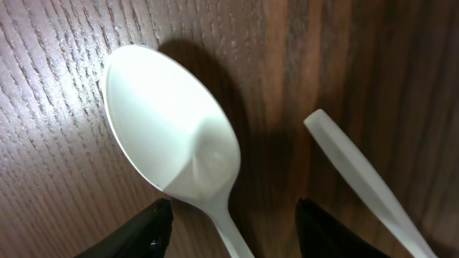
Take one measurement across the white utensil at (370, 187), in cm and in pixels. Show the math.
Physical span ≈ 1.2 cm
Opposite edges: (359, 196), (382, 178)
Apparent span = √((382 − 359)² + (196 − 178)²) = 29 px
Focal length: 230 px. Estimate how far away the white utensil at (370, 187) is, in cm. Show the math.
Distance = focal length × physical span / apparent span = 230 × 1.2 / 29 = 9.5 cm
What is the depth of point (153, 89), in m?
0.07
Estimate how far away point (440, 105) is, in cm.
8.8
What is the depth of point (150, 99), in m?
0.08
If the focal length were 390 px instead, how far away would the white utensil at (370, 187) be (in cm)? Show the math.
Distance = focal length × physical span / apparent span = 390 × 1.2 / 29 = 16.1 cm
